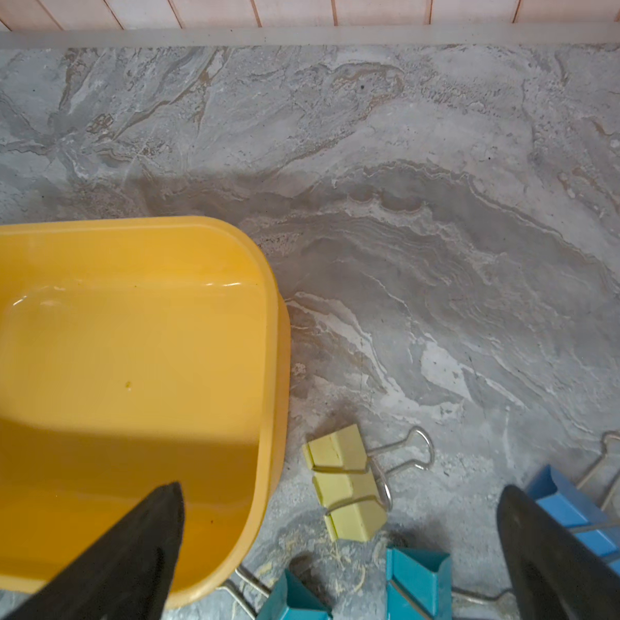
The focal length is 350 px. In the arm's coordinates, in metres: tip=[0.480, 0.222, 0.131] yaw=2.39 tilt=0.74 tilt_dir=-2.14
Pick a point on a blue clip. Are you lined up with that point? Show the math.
Blue clip: at (582, 520)
Spot straight below the gripper: (373, 450)
Error right in the picture ≈ 0.100 m
Error up in the picture ≈ -0.023 m
Picture right, in the arm's axes = (cos(yaw), sin(yaw)) = (cos(2.39), sin(2.39)) = (-0.731, 0.683)
Picture up, in the arm's axes = (-sin(yaw), cos(yaw)) = (-0.683, -0.731)
Move = error right × picture right + error up × picture up = 0.100 × (-0.731, 0.683) + (-0.023) × (-0.683, -0.731) = (-0.057, 0.085) m
New position = tip + move = (0.480, 0.222) + (-0.057, 0.085) = (0.423, 0.307) m
Length of the move = √((-0.057)² + 0.085²) = 0.102 m
Lined up (within 0.02 m)? 0.102 ≥ 0.02, so no
